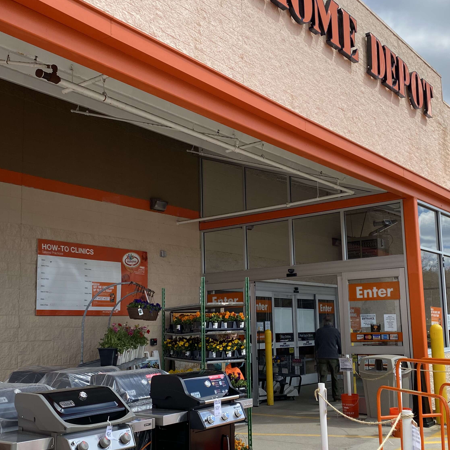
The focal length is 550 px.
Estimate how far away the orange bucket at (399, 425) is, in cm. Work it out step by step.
Edge pixels: (398, 406), (398, 437)
Physical size ≈ 35.1 cm
Size in the image = 437 - 406 = 31 px
Depth = focal length · physical size / size in the image = 550 · 35.1 / 31 = 622.7 cm
